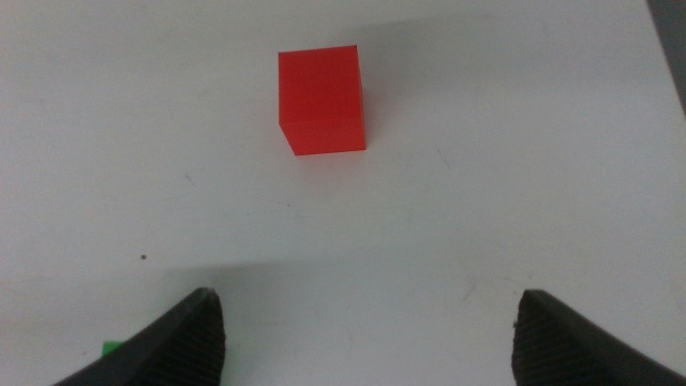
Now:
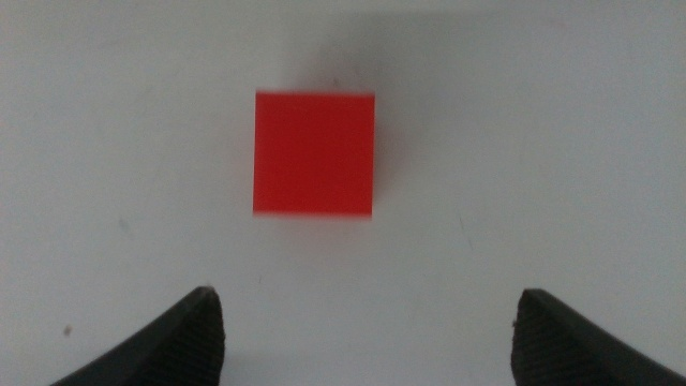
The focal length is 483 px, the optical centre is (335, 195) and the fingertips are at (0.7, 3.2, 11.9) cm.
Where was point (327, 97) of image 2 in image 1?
[325, 49]
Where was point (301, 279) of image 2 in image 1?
[318, 200]
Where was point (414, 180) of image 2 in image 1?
[397, 123]
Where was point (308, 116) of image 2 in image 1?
[313, 63]
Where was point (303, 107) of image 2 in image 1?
[310, 58]
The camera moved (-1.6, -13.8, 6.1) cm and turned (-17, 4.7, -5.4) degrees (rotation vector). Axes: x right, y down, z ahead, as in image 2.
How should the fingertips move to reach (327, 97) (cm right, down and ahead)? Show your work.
Match in image 1: (325, 49)
Lens distortion: small
Without the rotation = (325, 49) rotated by (17, -4.7, 5.4) degrees = (304, -132)
Parallax in y = -132 - 97 = -229 px
Pixels from centre = -132 - 195 = -327 px
Depth = (focal length * move down - pixels from centre * move ahead) / parallax = (483 * (-13.8) - (-327) * 6.1) / (-229) = (-6665.4 - (-1994.7)) / (-229) = -4670.7 / (-229) = 20.4 cm
Right of the camera = (x - centre x) * depth / focal length = (327 - 335) * 20.4 / 483 = -0.3 cm
Down from the camera = (y - centre y) * depth / focal length = (97 - 195) * 20.4 / 483 = -4.1 cm
From the fingertips = (right, down, depth) - fingertips = (-0.3, -4.1, 20.4) - (0.7, 3.2, 11.9) = (-1.0, -7.3, 8.5) cm
Would closing now pinch that exact spot? no
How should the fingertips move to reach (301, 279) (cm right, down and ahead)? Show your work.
Match in image 1: (318, 200)
Lens distortion: small
Without the rotation = (318, 200) rotated by (17, -4.7, 5.4) degrees = (283, 49)
Parallax in y = 49 - 279 = -230 px
Pixels from centre = 49 - 195 = -146 px
Depth = (focal length * move down - pixels from centre * move ahead) / parallax = (483 * (-13.8) - (-146) * 6.1) / (-230) = (-6665.4 - (-890.6)) / (-230) = -5774.8 / (-230) = 25.1 cm
Right of the camera = (x - centre x) * depth / focal length = (301 - 335) * 25.1 / 483 = -1.8 cm
Down from the camera = (y - centre y) * depth / focal length = (279 - 195) * 25.1 / 483 = 4.4 cm
From the fingertips = (right, down, depth) - fingertips = (-1.8, 4.4, 25.1) - (0.7, 3.2, 11.9) = (-2.5, 1.2, 13.2) cm
Would closing now pinch that exact spot? no
